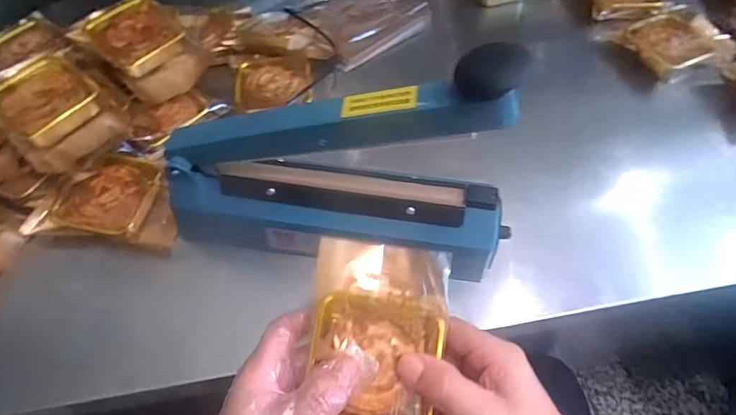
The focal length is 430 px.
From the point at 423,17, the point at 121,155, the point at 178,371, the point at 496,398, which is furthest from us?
the point at 423,17

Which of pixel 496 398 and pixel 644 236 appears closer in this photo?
pixel 496 398

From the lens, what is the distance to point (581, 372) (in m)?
1.070

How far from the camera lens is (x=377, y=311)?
0.295 meters

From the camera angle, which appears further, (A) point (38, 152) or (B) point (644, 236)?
(B) point (644, 236)

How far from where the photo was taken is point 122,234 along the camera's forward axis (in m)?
0.400

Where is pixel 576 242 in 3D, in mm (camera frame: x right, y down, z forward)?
(534, 88, 1119)

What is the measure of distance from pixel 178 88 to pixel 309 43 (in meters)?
0.169

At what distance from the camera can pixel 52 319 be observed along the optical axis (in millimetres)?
397

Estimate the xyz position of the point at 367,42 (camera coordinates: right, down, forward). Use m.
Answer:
(-0.001, -0.216, 0.562)

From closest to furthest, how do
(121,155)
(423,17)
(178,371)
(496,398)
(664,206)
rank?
(496,398) → (178,371) → (121,155) → (423,17) → (664,206)

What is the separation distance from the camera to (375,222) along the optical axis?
40.1cm

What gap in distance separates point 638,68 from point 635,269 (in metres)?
0.682

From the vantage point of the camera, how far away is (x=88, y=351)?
0.377m

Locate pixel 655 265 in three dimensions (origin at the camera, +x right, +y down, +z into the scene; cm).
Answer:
(68.6, 13.8, 105.1)

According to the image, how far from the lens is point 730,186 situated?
840 millimetres

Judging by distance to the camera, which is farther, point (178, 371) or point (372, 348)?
point (178, 371)

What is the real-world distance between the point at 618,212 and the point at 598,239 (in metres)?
0.090

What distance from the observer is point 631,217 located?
1.023 metres

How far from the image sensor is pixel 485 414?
0.270 m

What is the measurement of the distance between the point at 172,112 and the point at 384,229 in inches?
11.23

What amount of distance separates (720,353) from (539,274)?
40.8 centimetres

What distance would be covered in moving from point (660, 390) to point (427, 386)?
3.472 feet
